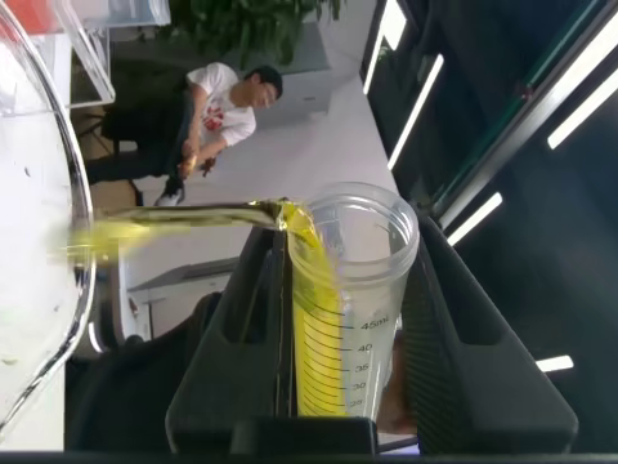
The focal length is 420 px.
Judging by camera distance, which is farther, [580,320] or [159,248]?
[580,320]

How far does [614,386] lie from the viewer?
3.412 meters

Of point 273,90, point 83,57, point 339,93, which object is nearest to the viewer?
point 83,57

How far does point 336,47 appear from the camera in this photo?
451.3cm

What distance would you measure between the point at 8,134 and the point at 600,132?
3903 mm

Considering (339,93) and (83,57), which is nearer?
(83,57)

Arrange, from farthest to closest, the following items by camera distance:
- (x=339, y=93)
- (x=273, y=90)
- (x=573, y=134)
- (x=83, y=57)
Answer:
(x=339, y=93), (x=573, y=134), (x=273, y=90), (x=83, y=57)

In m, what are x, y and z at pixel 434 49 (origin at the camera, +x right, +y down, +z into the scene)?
(1.387, -2.010, 4.611)

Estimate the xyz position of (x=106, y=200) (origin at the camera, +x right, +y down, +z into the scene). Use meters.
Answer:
(-1.301, -0.201, 2.681)

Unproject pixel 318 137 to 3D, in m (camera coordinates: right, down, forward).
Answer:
(0.089, -0.862, 3.832)

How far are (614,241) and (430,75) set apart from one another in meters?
2.540

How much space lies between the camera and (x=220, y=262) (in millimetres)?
1926

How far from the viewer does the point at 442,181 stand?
4.961 m

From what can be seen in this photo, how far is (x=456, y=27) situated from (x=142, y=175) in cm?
367.0

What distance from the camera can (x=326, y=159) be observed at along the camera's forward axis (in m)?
3.735

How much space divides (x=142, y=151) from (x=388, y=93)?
3960 mm

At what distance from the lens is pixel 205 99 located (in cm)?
219.4

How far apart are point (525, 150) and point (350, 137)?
5.428ft

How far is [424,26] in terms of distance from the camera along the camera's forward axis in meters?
4.640

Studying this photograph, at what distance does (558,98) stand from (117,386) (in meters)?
3.528

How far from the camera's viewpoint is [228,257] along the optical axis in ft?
6.451

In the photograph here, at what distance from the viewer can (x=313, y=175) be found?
11.987 feet

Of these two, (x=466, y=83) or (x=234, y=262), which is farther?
(x=466, y=83)
